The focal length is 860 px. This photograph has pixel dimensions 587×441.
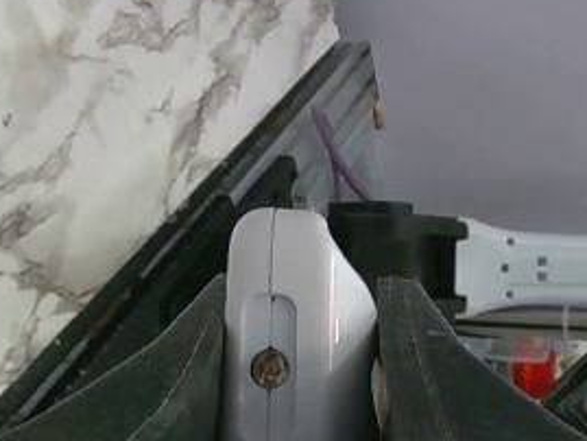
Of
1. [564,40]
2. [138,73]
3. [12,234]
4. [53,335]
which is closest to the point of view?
[12,234]

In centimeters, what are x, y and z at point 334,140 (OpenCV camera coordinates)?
(3.7, -7.0, 74.3)

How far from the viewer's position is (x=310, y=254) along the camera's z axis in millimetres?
116

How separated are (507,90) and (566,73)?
5.6 cm

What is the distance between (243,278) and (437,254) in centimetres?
41.7

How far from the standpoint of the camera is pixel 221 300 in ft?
0.421

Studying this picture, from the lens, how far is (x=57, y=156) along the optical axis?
0.424 m

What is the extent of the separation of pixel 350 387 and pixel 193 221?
0.435 m

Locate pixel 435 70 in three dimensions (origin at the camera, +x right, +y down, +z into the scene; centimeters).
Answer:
(13.3, -14.0, 78.9)

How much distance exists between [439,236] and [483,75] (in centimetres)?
30.6

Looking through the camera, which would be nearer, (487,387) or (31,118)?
(487,387)

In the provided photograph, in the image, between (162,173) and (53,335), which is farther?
(162,173)

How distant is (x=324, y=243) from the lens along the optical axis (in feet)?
0.383

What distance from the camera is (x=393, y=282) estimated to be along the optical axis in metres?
0.139

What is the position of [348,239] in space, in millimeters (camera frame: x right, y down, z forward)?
(34, 11, 520)

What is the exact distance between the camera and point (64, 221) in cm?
43.1

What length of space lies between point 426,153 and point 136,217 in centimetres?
42.2

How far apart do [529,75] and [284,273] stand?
69.5cm

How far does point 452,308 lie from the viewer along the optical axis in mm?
511

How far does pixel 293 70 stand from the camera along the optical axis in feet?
2.213

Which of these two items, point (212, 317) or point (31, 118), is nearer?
point (212, 317)

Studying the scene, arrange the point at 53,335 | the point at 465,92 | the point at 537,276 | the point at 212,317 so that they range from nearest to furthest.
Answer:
the point at 212,317 → the point at 53,335 → the point at 537,276 → the point at 465,92

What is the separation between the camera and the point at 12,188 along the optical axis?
397 mm
